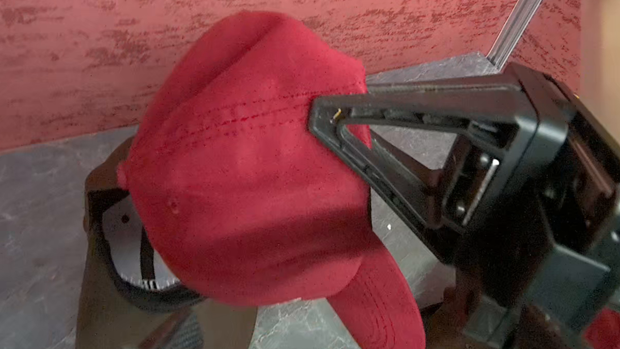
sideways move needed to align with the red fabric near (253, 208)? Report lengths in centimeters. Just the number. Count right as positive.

-4.5

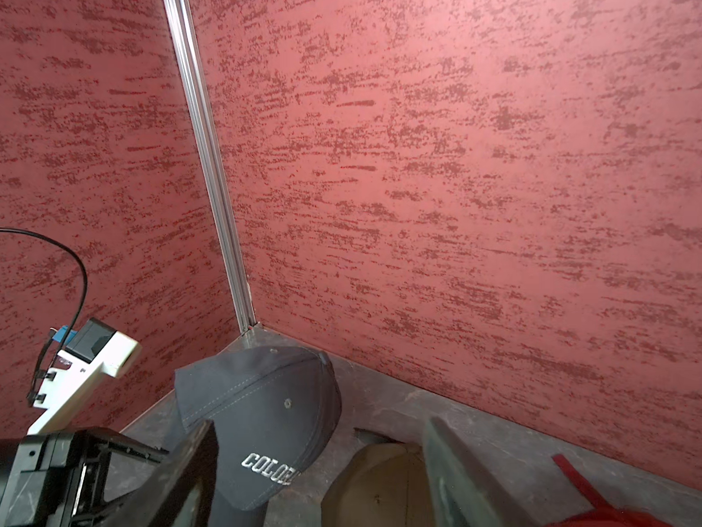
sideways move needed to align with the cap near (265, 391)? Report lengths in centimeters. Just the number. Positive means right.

-5.8

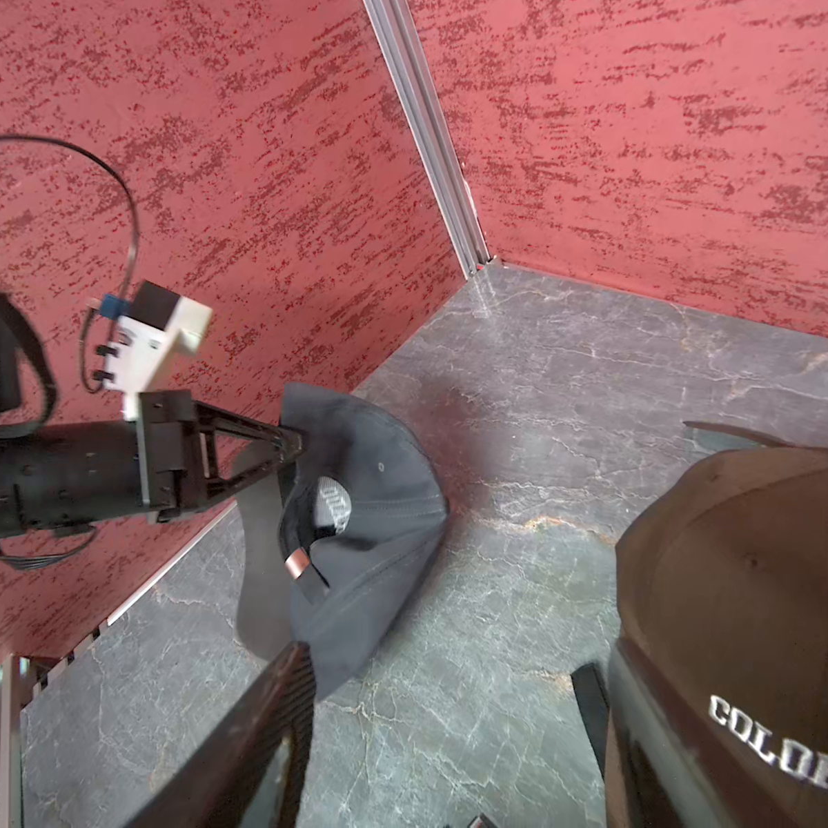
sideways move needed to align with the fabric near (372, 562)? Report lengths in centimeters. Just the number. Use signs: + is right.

-7.1

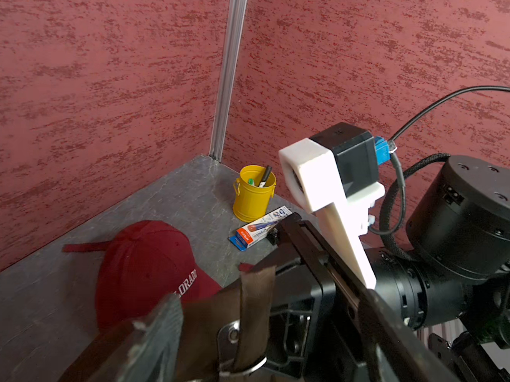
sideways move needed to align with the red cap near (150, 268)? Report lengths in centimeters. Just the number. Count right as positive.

-19.0

